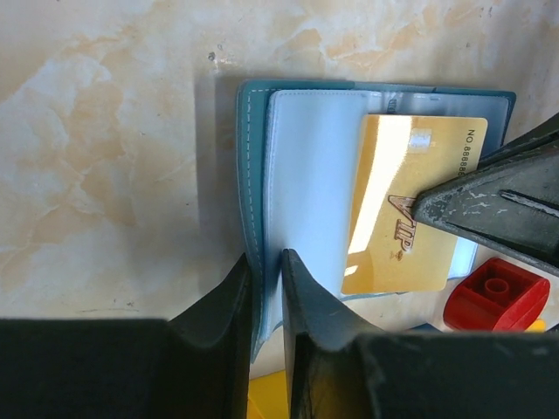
[request] Measured horizontally, which side edge of the photo is a longer distance from the gold card at (405, 208): right or left?
[reply] left
[request] Would the horizontal pixel coordinate of the centre be larger than that of the gold card at (405, 208)?
[reply] no
